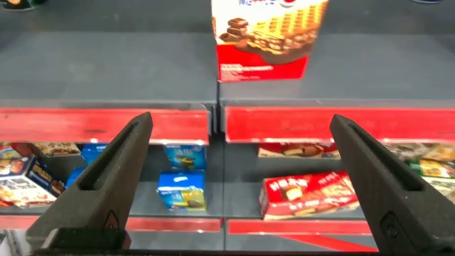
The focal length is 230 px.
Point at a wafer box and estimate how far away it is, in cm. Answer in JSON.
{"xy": [266, 29], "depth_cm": 21.5}
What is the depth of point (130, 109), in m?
0.25
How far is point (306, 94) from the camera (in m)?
0.25
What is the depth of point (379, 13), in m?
0.35
